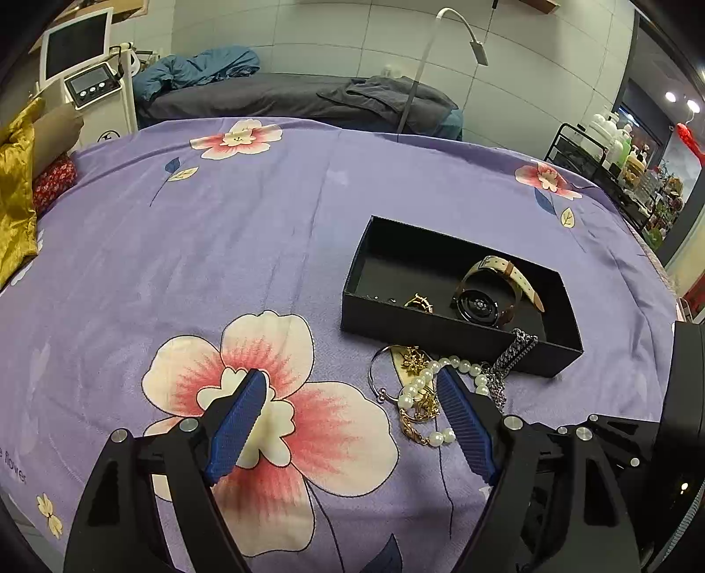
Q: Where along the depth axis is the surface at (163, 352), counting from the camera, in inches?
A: The surface at (163, 352) sits about 6.1 in away.
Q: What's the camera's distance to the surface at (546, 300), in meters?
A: It's about 0.224 m away.
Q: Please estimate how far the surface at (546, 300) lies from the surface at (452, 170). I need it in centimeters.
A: The distance is about 28.2 cm.
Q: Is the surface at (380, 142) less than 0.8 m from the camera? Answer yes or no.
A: yes
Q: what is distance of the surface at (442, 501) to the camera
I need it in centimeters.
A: About 12.3 cm from the camera.
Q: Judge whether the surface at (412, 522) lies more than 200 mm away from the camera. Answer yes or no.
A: no
